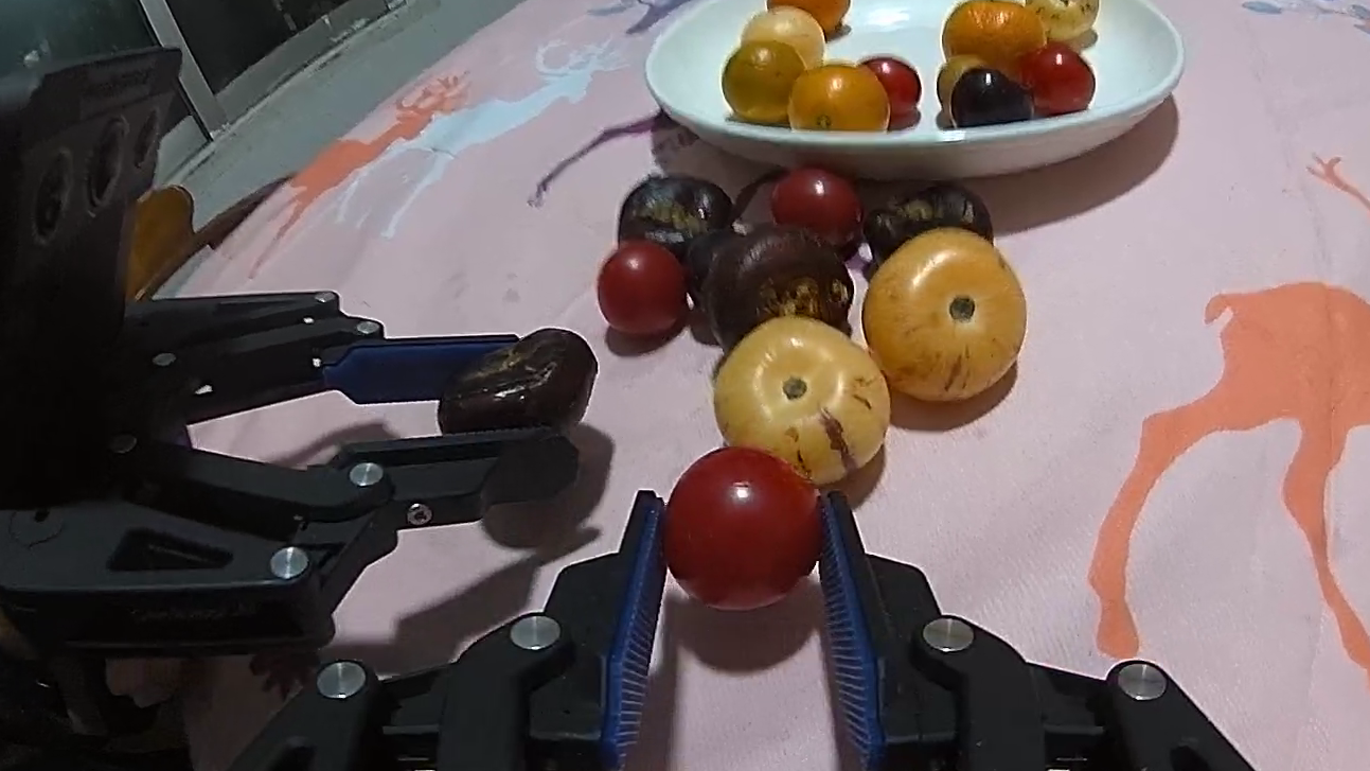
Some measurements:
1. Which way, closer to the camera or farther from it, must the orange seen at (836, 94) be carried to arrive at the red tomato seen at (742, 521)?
Closer.
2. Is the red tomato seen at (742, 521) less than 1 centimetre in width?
No.
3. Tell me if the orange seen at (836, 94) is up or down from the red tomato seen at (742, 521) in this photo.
Up.
